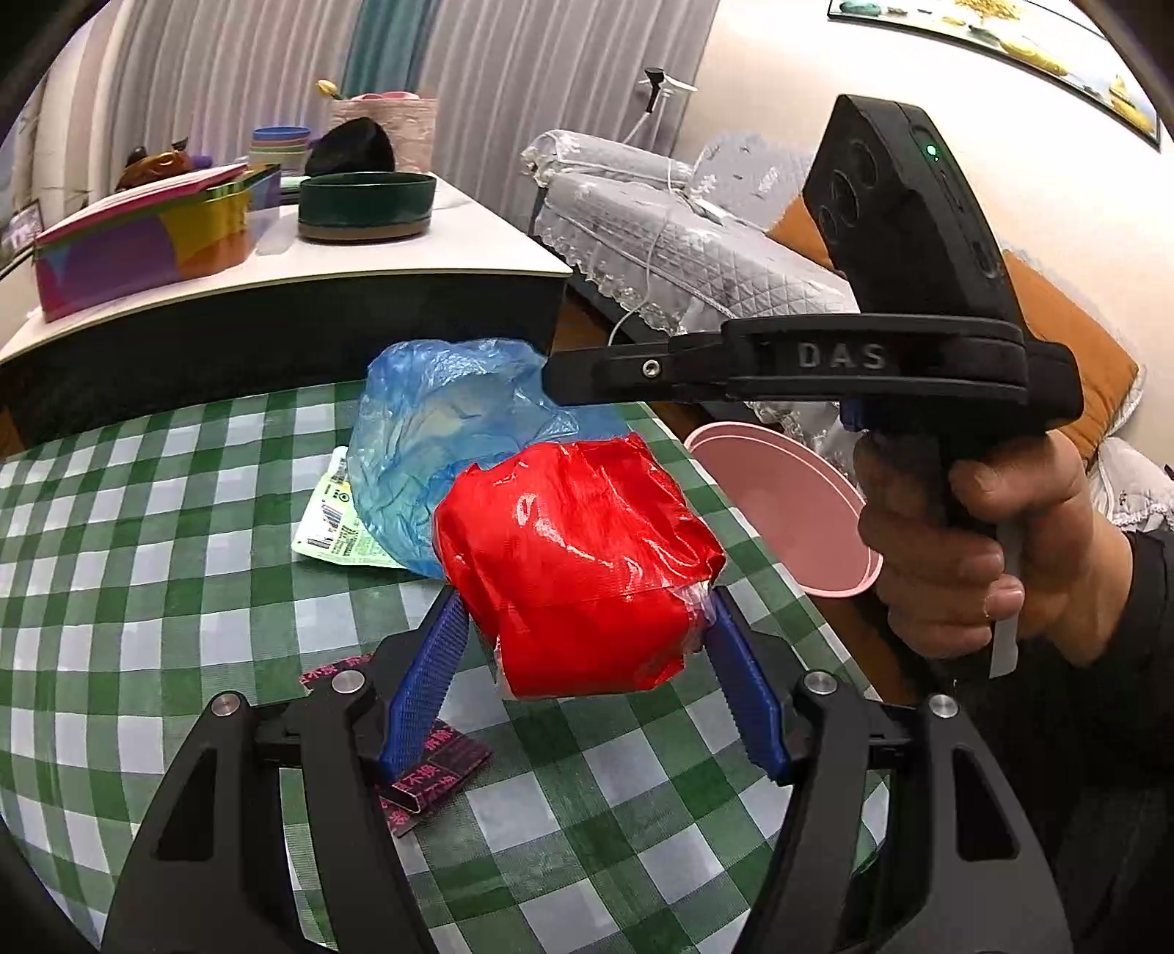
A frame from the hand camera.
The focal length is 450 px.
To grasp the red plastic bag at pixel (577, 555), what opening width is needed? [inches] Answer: It measures about 2.4 in.
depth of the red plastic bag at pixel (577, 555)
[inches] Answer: 4.1 in.
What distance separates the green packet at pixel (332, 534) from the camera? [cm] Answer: 22.3 cm.
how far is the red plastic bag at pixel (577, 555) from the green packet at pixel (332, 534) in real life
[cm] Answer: It comes to 18.5 cm.
